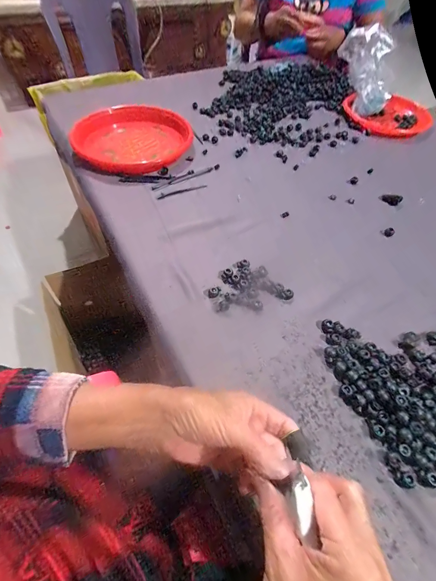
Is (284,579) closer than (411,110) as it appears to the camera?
Yes

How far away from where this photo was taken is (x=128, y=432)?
26.2 centimetres

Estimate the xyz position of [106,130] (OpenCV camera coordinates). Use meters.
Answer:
(-0.268, -0.385, 0.709)

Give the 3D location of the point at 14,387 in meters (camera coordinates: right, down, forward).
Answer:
(-0.192, 0.092, 0.279)

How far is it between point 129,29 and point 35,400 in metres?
2.09

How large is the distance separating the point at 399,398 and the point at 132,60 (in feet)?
8.20

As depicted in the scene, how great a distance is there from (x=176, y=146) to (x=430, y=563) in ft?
2.49

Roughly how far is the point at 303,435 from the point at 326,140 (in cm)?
70.3

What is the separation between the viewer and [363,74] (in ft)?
2.64

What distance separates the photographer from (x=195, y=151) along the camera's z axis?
0.66 metres

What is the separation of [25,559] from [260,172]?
25.39 inches

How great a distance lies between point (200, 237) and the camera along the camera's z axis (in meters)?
0.53

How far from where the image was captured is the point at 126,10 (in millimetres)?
1504

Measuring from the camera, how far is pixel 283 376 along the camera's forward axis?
36.9 centimetres

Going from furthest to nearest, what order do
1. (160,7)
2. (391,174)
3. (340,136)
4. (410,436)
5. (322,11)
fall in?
(160,7), (322,11), (340,136), (391,174), (410,436)

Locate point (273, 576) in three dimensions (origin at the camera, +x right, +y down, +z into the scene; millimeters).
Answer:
(35, 179, 185)

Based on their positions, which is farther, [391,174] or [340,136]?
[340,136]

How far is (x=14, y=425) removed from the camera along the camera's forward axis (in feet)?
0.86

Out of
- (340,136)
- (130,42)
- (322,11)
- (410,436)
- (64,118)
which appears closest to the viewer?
(410,436)

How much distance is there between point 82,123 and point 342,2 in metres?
1.13

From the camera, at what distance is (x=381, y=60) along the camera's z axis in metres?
0.79

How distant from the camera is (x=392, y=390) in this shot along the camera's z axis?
1.117 ft
